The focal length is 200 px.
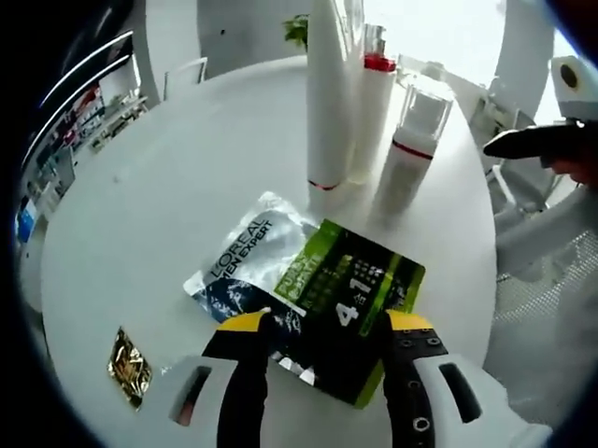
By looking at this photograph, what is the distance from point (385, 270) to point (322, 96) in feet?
0.41

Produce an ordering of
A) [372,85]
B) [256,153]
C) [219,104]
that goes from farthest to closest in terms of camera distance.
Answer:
[219,104], [256,153], [372,85]

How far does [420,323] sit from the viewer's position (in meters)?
0.08

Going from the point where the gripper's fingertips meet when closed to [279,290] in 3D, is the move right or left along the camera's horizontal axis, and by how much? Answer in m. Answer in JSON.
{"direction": "left", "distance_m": 0.024}

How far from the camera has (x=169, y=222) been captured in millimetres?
167

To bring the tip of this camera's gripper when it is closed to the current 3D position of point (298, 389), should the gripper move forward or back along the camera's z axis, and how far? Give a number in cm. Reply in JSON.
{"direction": "back", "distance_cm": 2.8}

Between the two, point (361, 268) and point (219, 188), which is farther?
point (219, 188)

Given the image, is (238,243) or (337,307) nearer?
(337,307)

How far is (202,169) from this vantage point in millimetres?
216

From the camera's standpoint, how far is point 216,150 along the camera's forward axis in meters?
0.24

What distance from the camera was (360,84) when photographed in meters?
0.10

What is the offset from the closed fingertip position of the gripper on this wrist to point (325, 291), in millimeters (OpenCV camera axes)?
(8, -7, 8)

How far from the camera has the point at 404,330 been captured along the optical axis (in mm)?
78

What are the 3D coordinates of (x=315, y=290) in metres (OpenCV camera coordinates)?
(-0.002, 0.043, 0.133)

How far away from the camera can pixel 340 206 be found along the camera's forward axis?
183mm

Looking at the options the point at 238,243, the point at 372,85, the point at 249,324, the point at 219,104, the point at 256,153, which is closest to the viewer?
the point at 249,324

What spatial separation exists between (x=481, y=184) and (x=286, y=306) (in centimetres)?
31.8

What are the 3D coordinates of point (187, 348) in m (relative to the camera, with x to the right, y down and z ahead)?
(-0.098, 0.089, 0.103)

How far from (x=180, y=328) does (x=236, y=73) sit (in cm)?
106.4

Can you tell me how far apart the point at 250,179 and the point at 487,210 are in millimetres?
302

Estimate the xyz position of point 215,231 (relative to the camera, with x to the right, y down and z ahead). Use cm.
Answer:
(-9.3, 0.2, 16.3)

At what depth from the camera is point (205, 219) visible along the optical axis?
17.0cm

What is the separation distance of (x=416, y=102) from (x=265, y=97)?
0.42 meters

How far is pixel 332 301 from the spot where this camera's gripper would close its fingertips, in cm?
1.3

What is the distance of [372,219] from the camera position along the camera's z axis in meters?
0.17

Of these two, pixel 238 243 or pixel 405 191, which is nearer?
pixel 405 191

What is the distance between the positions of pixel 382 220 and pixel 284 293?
107 millimetres
